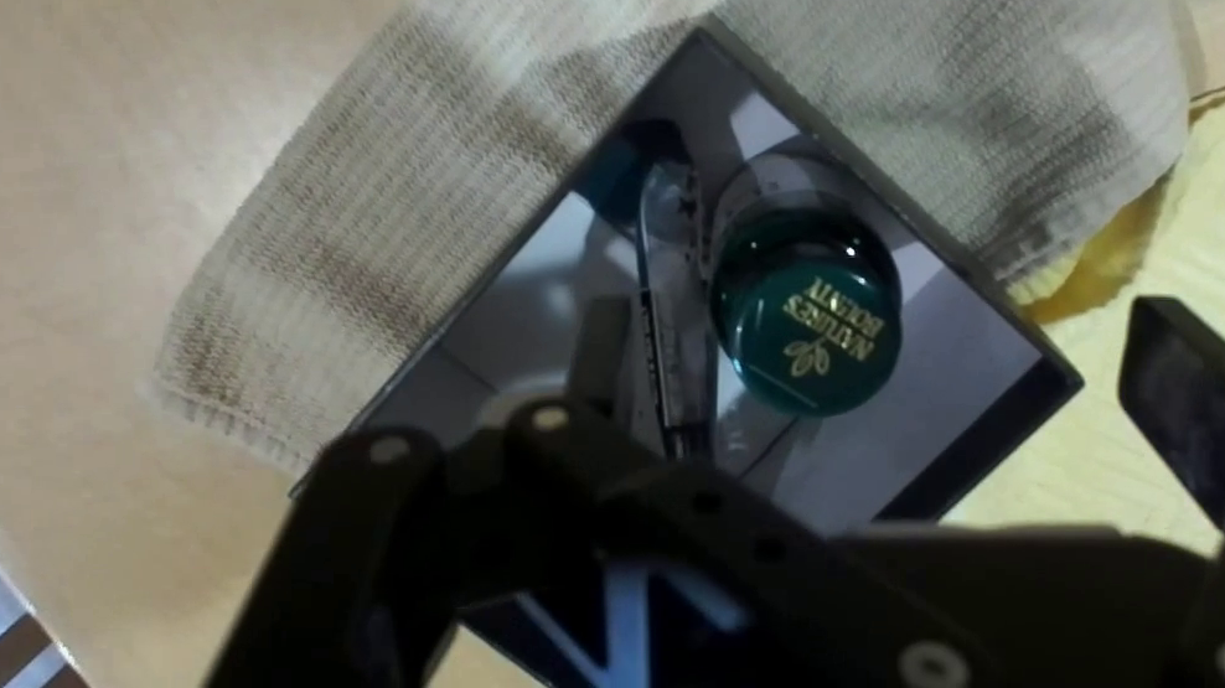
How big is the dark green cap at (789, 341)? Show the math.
Real size ≈ 3.9 cm
Opposite edges: (729, 353), (899, 322)
Apparent size = sqrt((899 - 729)^2 + (353 - 322)^2) = 173 px
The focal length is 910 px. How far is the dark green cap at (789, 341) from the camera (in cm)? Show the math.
Depth = focal length * real size / apparent size = 910 * 3.9 / 173 = 20.5 cm
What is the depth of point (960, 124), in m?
0.30
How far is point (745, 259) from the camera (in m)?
0.22
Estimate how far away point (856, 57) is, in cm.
29.6
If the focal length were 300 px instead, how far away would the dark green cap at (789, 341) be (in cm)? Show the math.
Depth = focal length * real size / apparent size = 300 * 3.9 / 173 = 6.8 cm
